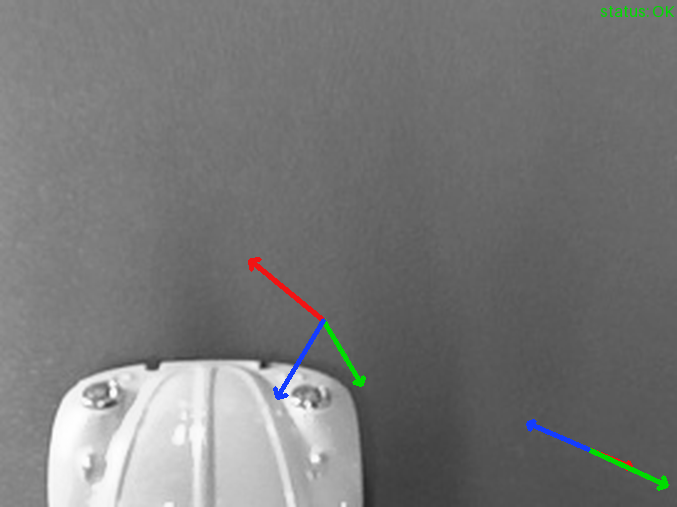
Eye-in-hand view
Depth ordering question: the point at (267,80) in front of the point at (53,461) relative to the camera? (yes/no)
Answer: No.
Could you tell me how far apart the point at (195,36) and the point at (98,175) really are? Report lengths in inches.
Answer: 1.1 inches.
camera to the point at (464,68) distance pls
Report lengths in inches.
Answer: 6.6 inches.
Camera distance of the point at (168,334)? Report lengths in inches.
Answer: 6.2 inches.
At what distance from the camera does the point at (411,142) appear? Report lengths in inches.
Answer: 6.5 inches.
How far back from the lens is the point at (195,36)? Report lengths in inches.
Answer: 6.4 inches.
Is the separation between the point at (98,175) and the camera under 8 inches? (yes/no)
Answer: Yes.
